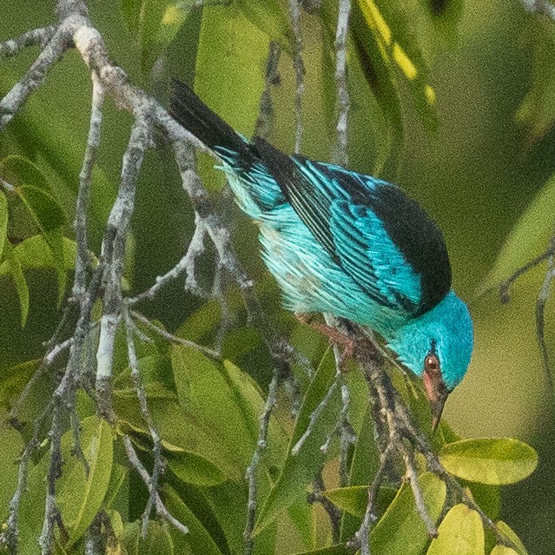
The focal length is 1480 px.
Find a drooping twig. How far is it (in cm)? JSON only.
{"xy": [116, 259], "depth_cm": 35.5}
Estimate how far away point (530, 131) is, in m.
0.591
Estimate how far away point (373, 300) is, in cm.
44.8
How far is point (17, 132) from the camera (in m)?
0.449
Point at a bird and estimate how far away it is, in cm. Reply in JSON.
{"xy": [346, 247], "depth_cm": 44.6}
